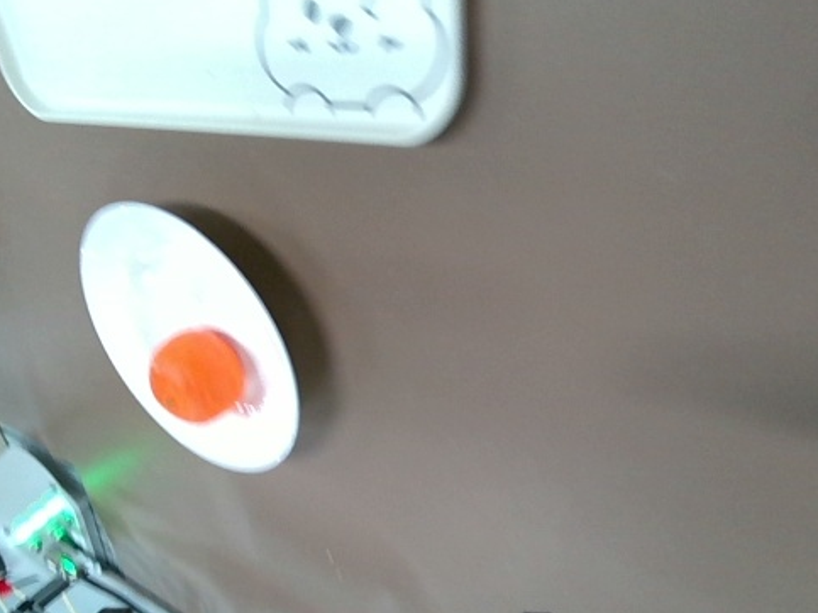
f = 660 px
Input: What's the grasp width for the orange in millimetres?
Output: 69
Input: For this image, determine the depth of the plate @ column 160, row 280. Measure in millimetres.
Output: 514
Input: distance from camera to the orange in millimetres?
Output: 479
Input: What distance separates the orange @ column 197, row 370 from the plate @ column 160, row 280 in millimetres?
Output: 89
